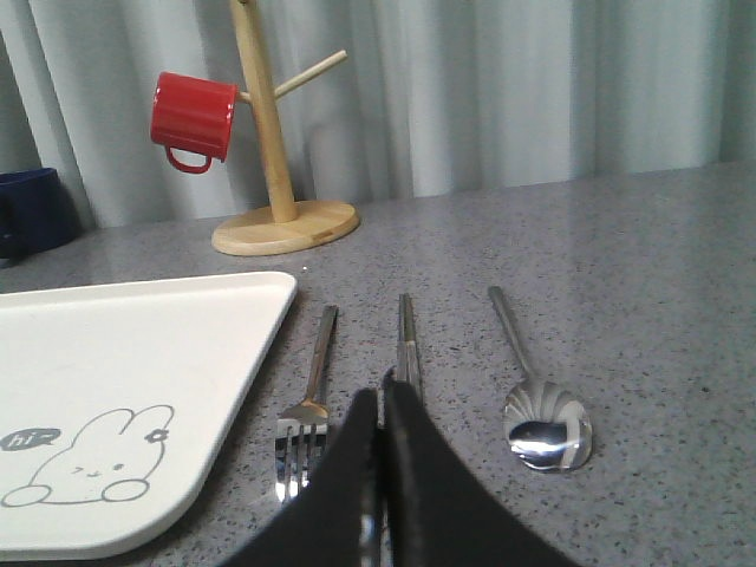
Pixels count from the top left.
(1) To make the fork handle at (328, 313) bump the spoon at (547, 424) by a sideways shove, should the shove go leftward or rightward, as the camera sees it?
(a) rightward
(b) leftward
Solution: a
(2) If you kept only the pixel columns with index below width / 2, would the part of the tray at (126, 378) still be visible?
(a) yes
(b) no
Solution: a
(3) Would a coin placed midway between the spoon at (547, 424) and the fork handle at (328, 313) be on the right of the fork handle at (328, 313) in the photo?
(a) yes
(b) no
Solution: a
(4) Which side edge of the image, left or right, would the tray at (126, 378) reach if pushed sideways along the longest route out?
(a) right
(b) left
Solution: a
